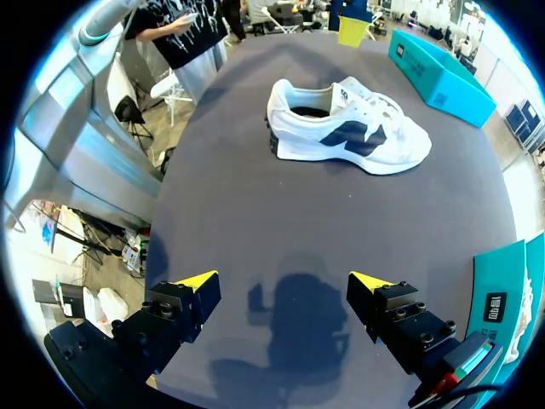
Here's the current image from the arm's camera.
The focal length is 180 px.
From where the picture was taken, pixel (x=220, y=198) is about 28.5 cm away.
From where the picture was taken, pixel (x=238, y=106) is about 35.9 cm away.
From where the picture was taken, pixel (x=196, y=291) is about 8.1 cm away.
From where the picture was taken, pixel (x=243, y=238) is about 25.9 cm away.
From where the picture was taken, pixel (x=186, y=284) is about 8.7 cm away.
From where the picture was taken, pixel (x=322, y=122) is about 21.2 cm away.
